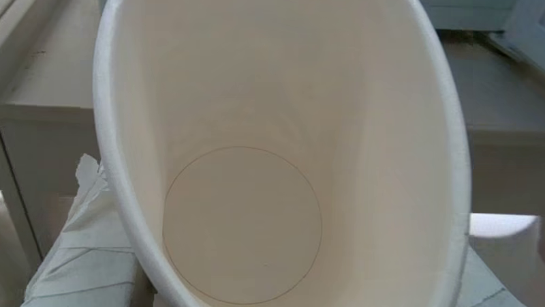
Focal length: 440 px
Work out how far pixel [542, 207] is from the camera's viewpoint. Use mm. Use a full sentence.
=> The distance from the camera to pixel [542, 207] comes out to 421 millimetres.
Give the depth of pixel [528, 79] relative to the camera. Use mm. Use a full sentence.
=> Looking through the camera, pixel [528, 79] is about 401 millimetres away.
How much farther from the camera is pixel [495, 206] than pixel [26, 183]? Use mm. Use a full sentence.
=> Along the depth axis, pixel [495, 206] lies beyond pixel [26, 183] by 65 millimetres.
